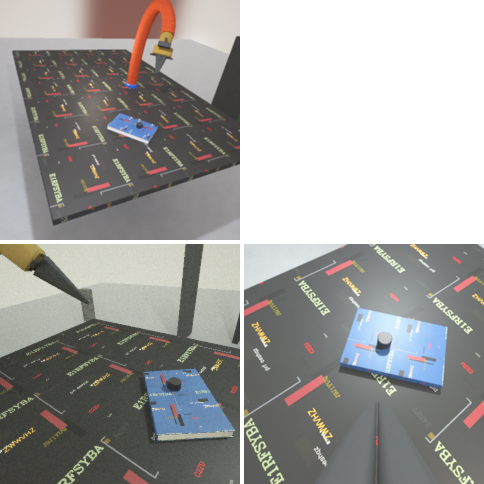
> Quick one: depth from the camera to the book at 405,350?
16.0 inches
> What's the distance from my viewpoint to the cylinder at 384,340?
15.4 inches
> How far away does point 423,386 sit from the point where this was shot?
15.5 inches
